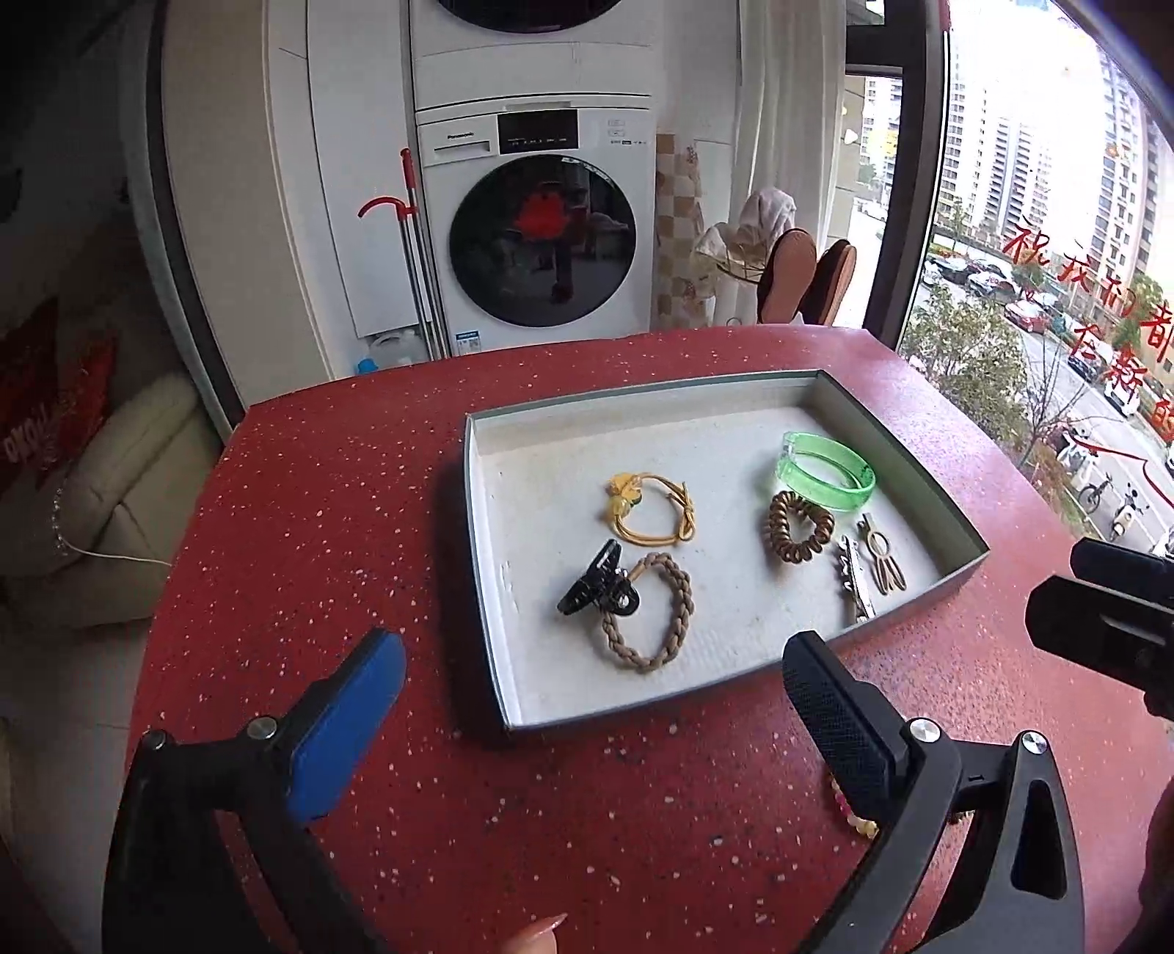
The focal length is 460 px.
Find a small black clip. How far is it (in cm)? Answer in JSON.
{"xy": [605, 584], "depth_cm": 20.7}
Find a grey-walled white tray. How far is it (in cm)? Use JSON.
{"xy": [540, 461], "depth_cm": 30.6}
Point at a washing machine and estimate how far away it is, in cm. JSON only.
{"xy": [536, 190], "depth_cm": 92.6}
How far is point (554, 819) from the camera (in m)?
0.15
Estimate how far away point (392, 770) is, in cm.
16.6
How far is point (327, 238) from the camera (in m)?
0.85
